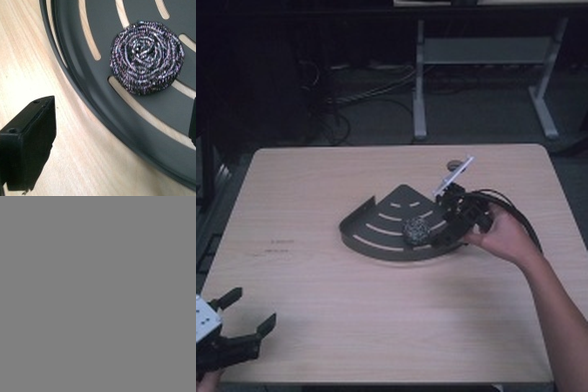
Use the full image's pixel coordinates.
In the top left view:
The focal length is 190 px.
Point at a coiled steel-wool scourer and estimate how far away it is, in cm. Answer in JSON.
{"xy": [146, 57], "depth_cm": 14.1}
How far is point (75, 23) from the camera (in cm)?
19.9
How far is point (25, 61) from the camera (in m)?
0.199
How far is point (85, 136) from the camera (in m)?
0.175
